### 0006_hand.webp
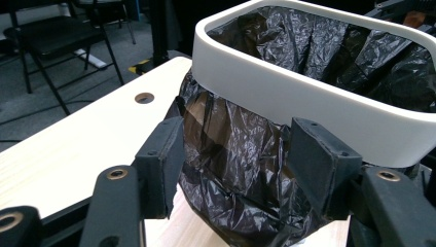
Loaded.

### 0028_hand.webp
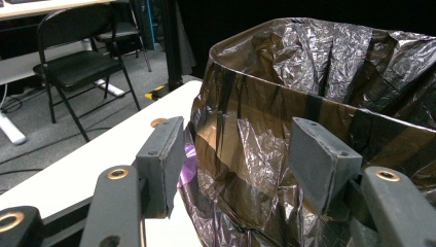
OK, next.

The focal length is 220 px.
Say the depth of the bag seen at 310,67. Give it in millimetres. 226 mm
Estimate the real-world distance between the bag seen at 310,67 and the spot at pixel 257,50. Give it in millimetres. 56 mm
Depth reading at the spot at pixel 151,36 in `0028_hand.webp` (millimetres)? 2415 mm
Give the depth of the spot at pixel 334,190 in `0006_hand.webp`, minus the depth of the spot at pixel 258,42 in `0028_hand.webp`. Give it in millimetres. -144 mm
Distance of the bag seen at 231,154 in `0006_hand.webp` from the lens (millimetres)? 144 mm
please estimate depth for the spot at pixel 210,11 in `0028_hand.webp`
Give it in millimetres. 1446 mm
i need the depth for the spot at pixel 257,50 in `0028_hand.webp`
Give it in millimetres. 225 mm
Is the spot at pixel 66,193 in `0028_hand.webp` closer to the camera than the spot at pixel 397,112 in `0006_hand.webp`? No
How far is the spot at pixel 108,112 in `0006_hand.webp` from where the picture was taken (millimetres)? 530 mm
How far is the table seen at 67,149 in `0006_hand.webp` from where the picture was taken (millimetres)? 441 mm
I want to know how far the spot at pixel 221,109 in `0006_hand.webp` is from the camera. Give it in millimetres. 157 mm
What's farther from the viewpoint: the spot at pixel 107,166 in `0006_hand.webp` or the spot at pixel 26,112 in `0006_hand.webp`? The spot at pixel 26,112 in `0006_hand.webp`
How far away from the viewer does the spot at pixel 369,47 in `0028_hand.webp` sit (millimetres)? 222 mm
